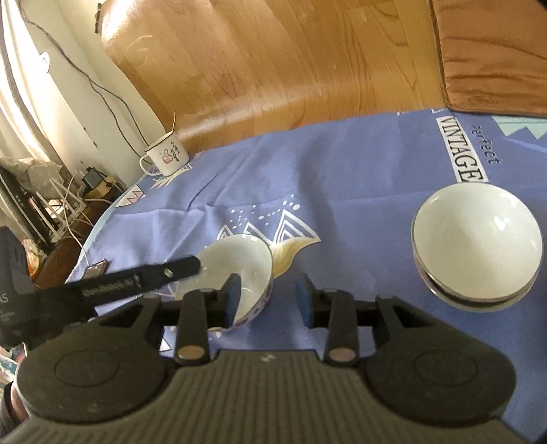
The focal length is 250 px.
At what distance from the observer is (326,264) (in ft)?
0.660

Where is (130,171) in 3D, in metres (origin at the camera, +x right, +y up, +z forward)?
(-0.443, 0.157, 0.749)

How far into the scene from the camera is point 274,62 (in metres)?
0.438

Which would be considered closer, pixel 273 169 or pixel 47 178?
pixel 273 169

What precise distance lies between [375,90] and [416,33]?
0.142 meters

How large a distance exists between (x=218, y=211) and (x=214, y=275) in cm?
16.9

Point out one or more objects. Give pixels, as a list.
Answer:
- tilted bowl (239, 269)

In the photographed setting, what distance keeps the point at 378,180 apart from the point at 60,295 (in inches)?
11.58

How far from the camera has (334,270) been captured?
19.6 centimetres

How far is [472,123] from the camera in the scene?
0.796ft

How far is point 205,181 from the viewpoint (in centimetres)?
43.9

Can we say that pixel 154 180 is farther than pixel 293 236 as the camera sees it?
Yes

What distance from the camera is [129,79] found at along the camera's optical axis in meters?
0.570

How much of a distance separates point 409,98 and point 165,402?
49.1 cm

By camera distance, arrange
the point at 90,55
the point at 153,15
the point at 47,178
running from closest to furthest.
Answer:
the point at 153,15, the point at 90,55, the point at 47,178

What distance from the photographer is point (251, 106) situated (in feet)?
1.748

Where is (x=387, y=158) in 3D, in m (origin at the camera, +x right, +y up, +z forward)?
(0.143, 0.071, 0.269)

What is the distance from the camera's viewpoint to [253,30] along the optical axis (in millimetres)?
395
